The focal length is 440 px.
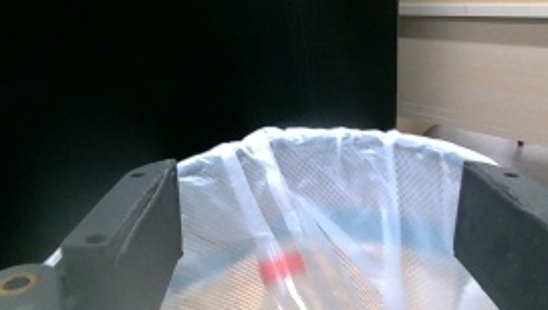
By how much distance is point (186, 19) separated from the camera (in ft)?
4.060

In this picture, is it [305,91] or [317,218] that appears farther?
[305,91]

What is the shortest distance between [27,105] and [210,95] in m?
0.495

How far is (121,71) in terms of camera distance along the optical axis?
3.823 ft

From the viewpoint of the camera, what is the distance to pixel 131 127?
122.0 cm

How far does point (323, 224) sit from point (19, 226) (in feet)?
3.491

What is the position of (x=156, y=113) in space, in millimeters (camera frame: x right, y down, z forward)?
(-335, -117, 1251)

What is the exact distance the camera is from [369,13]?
4.604 ft

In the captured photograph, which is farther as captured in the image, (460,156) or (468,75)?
(468,75)

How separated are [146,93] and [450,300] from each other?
3.563 feet

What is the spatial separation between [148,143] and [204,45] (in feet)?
1.086

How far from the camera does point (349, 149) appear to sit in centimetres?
28.5

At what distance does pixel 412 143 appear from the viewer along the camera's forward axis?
261 mm

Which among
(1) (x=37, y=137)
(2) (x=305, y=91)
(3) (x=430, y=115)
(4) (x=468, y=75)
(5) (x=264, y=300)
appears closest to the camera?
(5) (x=264, y=300)

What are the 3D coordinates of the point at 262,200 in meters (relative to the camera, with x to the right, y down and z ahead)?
(-0.008, 0.032, 0.308)

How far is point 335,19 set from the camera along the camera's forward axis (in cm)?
141.5

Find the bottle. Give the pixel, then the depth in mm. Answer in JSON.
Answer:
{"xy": [281, 268], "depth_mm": 332}

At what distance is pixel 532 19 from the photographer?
1392mm
